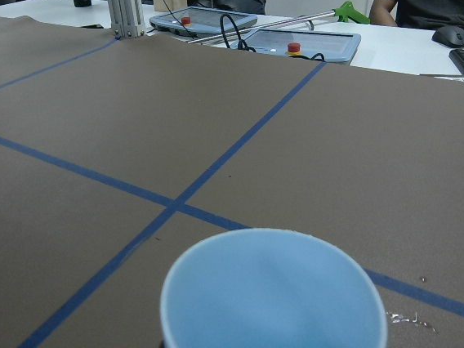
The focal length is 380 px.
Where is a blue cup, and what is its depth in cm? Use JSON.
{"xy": [272, 291], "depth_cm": 15.9}
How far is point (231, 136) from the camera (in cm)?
41.6
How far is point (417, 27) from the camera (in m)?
1.439
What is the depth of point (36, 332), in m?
0.224
